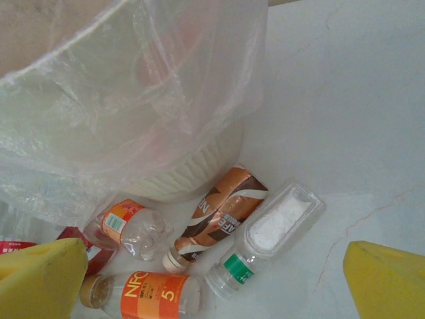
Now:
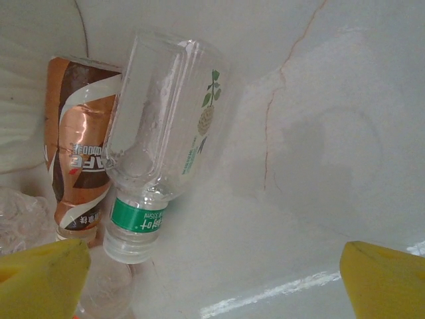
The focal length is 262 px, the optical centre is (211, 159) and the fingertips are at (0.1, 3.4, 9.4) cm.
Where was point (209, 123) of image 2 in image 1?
[301, 238]
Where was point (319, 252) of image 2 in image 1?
out of view
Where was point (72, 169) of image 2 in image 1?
[215, 225]
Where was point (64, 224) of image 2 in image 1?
[182, 252]
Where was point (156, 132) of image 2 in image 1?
[283, 231]
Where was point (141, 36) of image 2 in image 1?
[294, 184]
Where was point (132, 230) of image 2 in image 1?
[235, 277]
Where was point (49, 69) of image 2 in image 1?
[235, 171]
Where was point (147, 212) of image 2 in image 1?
[248, 271]
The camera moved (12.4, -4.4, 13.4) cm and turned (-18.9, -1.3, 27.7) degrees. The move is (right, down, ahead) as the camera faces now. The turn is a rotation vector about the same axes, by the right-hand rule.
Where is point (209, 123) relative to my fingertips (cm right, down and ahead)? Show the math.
In image 1: (301, 238)
Lens distortion: small
Corrected for the turn = (301, 238) rotated by (18.9, 1.3, -27.7) degrees = (312, 101)
Parallax in x = 312 - 209 = 103 px
Pixels from centre = 312 - 211 = 101 px
Depth = (focal length * move right - pixels from centre * move ahead) / parallax = (262 * 12.4 - 101 * 13.4) / 103 = (3248.8 - 1353.4) / 103 = 1895.4 / 103 = 18.4 cm
Right of the camera = (x - centre x) * depth / focal length = (209 - 211) * 18.4 / 262 = -0.1 cm
Down from the camera = (y - centre y) * depth / focal length = (123 - 159) * 18.4 / 262 = -2.5 cm
From the fingertips = (right, down, depth) - fingertips = (-0.1, -2.5, 18.4) - (0.1, 3.4, 9.4) = (-0.2, -5.9, 9.0) cm
Would closing now pinch that exact spot? no
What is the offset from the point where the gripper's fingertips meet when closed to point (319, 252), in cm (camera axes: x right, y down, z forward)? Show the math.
In image 1: out of view, so can't triangulate
Depth ≈ 18.5 cm
Right of the camera = (x - centre x) * depth / focal length = (319 - 211) * 18.5 / 262 = 7.6 cm
Down from the camera = (y - centre y) * depth / focal length = (252 - 159) * 18.5 / 262 = 6.6 cm
From the fingertips = (right, down, depth) - fingertips = (7.6, 6.6, 18.5) - (0.1, 3.4, 9.4) = (7.5, 3.2, 9.1) cm
Would closing now pinch that exact spot? no
